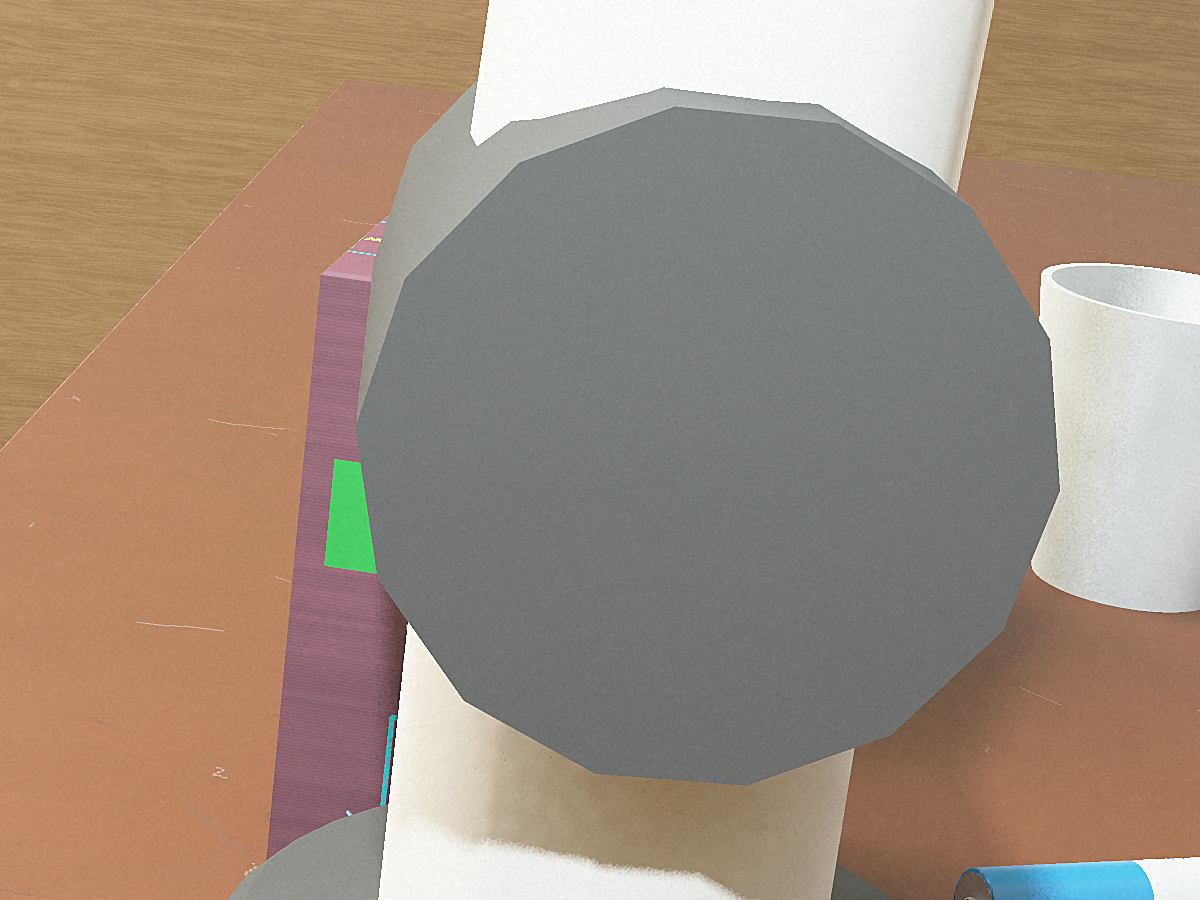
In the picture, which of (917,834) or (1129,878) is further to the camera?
(917,834)

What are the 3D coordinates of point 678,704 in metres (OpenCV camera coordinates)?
(0.011, 0.036, 0.365)

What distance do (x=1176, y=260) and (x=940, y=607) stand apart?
3.341ft

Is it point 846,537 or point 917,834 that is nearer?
point 846,537

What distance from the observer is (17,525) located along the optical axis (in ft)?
2.330

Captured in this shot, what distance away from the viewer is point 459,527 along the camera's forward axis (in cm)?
35.5

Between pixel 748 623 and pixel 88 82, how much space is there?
3.060 meters

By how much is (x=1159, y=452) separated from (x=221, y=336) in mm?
366

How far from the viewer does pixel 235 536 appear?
0.724m

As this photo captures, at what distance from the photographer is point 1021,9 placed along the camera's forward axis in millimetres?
3411

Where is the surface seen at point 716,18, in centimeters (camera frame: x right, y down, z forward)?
(1.6, -6.0, 35.5)

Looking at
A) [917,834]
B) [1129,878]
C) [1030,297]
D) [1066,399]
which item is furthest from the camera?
[1030,297]

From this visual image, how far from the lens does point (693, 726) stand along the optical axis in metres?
0.366

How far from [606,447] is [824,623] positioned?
0.134 ft

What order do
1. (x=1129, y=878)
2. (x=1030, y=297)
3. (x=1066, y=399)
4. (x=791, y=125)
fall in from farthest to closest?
(x=1030, y=297) > (x=1066, y=399) > (x=1129, y=878) > (x=791, y=125)

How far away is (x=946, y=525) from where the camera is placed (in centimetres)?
36.0

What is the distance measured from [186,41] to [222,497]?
2636 mm

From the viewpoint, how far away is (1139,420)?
73.7cm

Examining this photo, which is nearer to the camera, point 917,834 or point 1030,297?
point 917,834

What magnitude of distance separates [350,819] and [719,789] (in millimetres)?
104

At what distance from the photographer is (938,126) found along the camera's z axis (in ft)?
1.225

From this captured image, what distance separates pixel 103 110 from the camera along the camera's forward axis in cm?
331.4

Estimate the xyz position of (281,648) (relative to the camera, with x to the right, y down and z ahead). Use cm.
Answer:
(-8.0, 5.0, 64.4)
